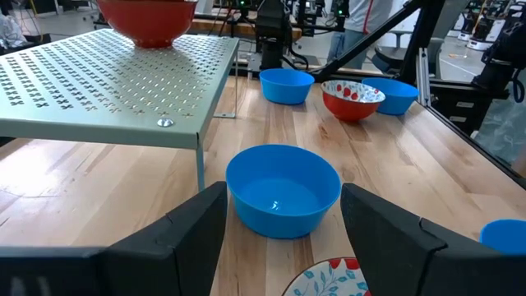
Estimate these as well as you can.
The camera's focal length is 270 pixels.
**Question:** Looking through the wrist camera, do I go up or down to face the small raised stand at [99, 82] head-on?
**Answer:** Up

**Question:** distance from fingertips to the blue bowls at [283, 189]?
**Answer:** 22 cm

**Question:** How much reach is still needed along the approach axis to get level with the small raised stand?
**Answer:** 14 cm

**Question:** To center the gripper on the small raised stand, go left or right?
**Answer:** Left

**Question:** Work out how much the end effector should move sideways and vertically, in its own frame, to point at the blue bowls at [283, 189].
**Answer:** 1 cm to the right / 10 cm down

